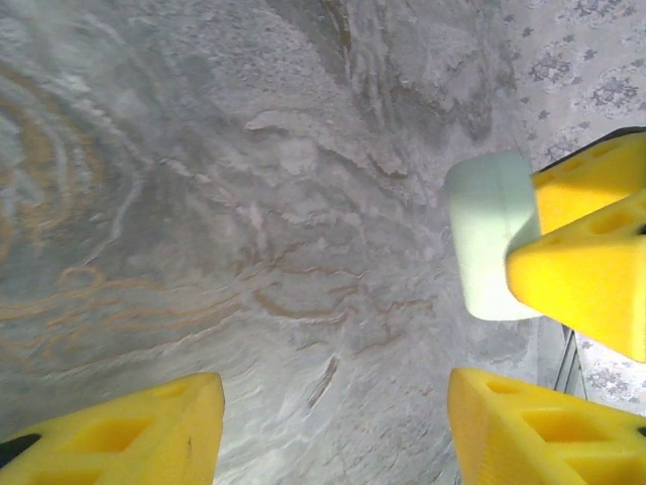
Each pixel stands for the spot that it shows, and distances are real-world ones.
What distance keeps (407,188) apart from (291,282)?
11.3 cm

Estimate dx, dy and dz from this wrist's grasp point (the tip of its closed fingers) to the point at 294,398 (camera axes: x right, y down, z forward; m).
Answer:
(-0.014, 0.022, 0.053)

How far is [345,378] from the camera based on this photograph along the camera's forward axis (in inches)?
6.71

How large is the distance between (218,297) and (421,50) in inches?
9.42

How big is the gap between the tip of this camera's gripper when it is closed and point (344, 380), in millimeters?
81

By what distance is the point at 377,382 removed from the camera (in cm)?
18.8

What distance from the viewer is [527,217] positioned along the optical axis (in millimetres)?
116

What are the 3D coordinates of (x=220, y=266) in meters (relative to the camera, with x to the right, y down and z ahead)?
(-0.035, 0.007, 0.129)

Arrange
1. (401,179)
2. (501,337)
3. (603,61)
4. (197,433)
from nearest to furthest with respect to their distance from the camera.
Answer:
(197,433)
(401,179)
(501,337)
(603,61)

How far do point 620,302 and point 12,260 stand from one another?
0.470 feet

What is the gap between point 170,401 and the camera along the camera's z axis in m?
0.075

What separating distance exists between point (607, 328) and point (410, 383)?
0.408 feet

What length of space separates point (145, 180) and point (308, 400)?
0.098 m

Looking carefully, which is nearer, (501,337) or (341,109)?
(341,109)

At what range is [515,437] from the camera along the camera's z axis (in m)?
0.061

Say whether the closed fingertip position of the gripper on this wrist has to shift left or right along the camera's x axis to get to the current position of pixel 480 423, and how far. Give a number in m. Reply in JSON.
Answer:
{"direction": "right", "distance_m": 0.027}

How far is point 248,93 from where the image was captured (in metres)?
0.147

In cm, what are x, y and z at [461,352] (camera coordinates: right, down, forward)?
(9.1, 7.4, 26.7)

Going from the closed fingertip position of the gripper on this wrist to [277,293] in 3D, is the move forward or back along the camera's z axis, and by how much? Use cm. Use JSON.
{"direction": "forward", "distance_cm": 5.3}

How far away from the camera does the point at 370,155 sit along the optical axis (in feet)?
0.685

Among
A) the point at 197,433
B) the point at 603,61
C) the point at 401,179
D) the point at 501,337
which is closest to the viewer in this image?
the point at 197,433

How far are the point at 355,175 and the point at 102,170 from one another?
0.118m

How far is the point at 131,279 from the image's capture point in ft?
0.349

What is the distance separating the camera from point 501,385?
0.261 ft

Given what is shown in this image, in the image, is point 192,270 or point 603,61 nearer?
point 192,270

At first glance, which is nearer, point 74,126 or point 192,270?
point 74,126

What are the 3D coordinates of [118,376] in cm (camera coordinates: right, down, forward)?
(-5.4, 3.4, 10.1)
